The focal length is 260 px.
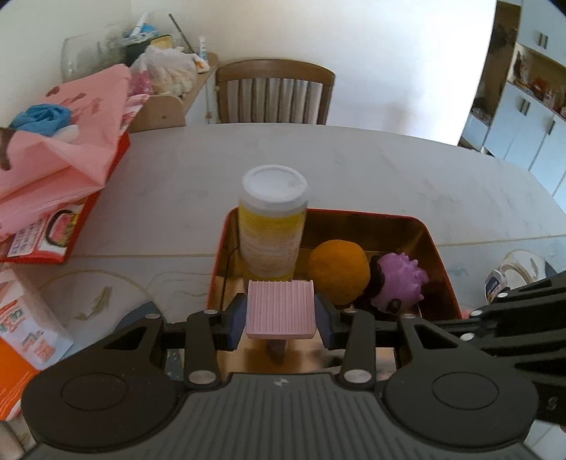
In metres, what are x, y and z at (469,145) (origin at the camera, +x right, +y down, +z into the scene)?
(2.027, -0.965, 2.193)

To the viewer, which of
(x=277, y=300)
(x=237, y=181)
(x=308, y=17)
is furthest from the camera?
(x=308, y=17)

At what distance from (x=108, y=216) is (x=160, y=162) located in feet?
0.419

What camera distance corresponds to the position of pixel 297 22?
0.766 metres

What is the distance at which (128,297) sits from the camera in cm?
22.1

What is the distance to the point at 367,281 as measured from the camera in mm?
202

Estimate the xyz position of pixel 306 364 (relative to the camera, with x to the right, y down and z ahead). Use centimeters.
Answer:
(2.1, 10.2, 19.4)

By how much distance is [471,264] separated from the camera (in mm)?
271

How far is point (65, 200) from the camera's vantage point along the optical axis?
0.150 m

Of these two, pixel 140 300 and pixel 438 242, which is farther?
pixel 438 242

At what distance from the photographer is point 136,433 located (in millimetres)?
35

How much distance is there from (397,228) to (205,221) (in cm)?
20.5

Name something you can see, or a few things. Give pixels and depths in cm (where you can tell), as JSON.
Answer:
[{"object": "wooden chair", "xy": [274, 92], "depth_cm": 93.8}, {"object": "pink ribbed block", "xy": [281, 308], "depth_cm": 15.5}, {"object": "purple spiky toy", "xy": [397, 283], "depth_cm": 19.2}, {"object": "pink bag", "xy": [67, 170], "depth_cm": 14.9}, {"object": "clear jar", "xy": [512, 274]}, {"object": "white cap", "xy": [275, 184], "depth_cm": 16.0}]

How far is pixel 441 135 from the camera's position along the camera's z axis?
1175 millimetres

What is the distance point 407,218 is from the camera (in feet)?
0.738

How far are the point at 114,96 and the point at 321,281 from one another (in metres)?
0.329

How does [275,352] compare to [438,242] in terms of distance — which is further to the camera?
[438,242]

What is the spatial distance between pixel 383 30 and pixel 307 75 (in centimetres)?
40.8
